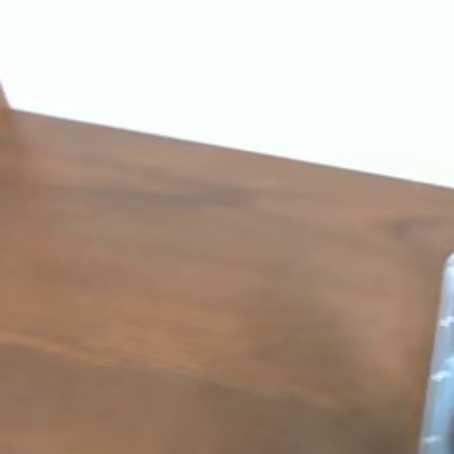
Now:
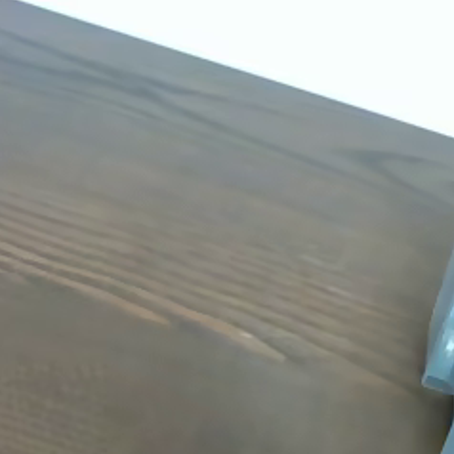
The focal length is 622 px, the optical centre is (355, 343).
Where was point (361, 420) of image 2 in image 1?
[395, 447]
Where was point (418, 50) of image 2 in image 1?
[428, 130]
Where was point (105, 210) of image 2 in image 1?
[231, 319]
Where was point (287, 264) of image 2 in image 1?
[345, 339]
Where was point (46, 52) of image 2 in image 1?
[165, 180]
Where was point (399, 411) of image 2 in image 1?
[418, 437]
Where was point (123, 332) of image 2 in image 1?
[257, 408]
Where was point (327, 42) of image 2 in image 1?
[359, 132]
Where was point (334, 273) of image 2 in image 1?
[376, 341]
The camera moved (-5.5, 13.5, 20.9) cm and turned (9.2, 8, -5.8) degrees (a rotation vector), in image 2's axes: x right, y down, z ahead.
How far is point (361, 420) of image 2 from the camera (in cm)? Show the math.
Same point in image 1: (395, 447)
Lens distortion: small
Corrected for the turn = (395, 447) rotated by (-9.2, -8, 5.8) degrees = (291, 553)
Disparity in y = 553 − 420 = 133 px
Pixels from centre = 553 − 343 = 210 px
Depth = (focal length × move down − pixels from centre × move ahead) / disparity = (622 × 13.5 − 210 × 20.9) / 133 = (8397 − 4389) / 133 = 4008 / 133 = 30.1 cm
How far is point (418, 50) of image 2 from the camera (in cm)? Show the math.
Same point in image 1: (428, 130)
Lens distortion: small
Corrected for the turn = (428, 130) rotated by (-9.2, -8, 5.8) degrees = (355, 242)
Disparity in y = 242 − 50 = 192 px
Pixels from centre = 242 − 343 = -101 px
Depth = (focal length × move down − pixels from centre × move ahead) / disparity = (622 × 13.5 − (-101) × 20.9) / 192 = (8397 − (-2110.9)) / 192 = 10507.9 / 192 = 54.7 cm
